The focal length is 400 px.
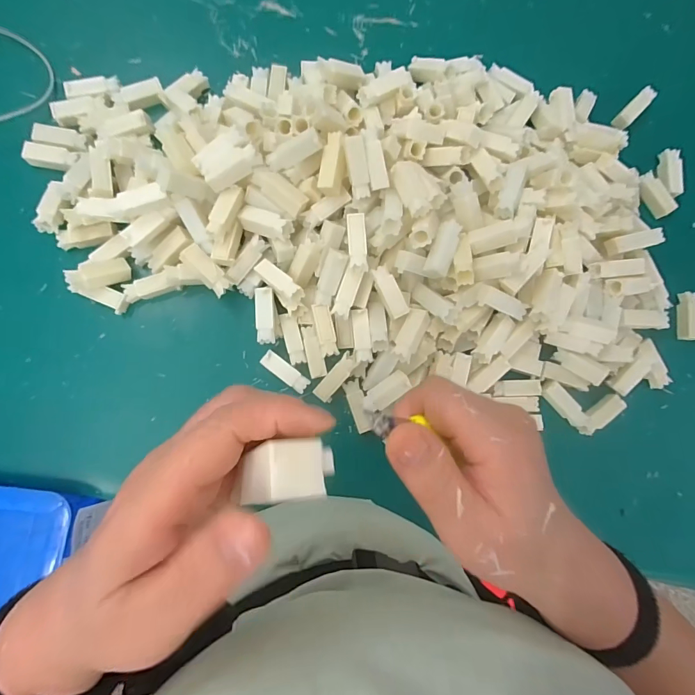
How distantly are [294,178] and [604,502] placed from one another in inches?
21.39

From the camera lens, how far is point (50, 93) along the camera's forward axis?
489 millimetres

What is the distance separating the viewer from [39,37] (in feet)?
1.615

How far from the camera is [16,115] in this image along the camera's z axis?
477 millimetres

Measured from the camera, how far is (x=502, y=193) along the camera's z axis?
0.447m

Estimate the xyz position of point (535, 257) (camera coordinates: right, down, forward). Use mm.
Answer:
(202, -96, 431)

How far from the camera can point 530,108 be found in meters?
0.507

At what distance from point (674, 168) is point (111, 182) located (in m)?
0.711

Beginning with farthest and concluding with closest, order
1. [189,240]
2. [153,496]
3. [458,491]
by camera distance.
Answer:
[189,240]
[458,491]
[153,496]

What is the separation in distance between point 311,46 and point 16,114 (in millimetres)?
371

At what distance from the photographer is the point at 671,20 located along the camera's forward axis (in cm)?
56.5

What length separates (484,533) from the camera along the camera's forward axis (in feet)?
0.521

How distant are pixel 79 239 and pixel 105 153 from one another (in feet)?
0.332

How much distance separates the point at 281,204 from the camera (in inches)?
17.06

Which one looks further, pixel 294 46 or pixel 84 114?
pixel 294 46

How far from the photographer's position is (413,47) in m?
0.545

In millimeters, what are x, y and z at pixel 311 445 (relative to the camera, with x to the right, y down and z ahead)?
(-13, 35, 142)

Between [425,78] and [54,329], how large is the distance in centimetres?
54.1

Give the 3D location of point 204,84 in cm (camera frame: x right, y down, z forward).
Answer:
(-17.7, -32.5, 49.7)

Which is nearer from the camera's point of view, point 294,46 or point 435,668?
point 435,668

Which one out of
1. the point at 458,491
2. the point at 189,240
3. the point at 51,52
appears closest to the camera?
the point at 458,491

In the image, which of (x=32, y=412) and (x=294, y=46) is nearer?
(x=32, y=412)

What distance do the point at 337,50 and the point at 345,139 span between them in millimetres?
214
